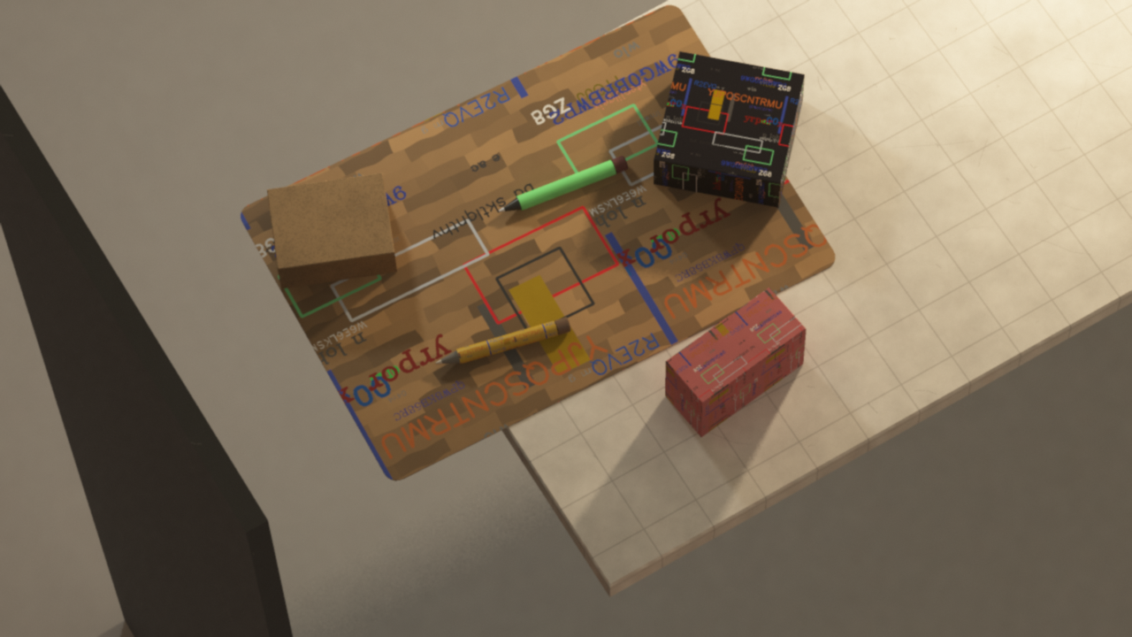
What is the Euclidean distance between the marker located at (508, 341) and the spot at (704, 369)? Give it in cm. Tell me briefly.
~20 centimeters
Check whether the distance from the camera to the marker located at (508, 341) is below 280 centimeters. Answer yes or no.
no
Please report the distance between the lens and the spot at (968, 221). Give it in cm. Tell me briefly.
The depth is 397 centimeters.
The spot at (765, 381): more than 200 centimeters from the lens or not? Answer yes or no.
yes
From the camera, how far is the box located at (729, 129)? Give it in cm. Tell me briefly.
396 centimeters, roughly.
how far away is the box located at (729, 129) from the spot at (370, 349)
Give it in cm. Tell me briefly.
Approximately 41 centimeters.
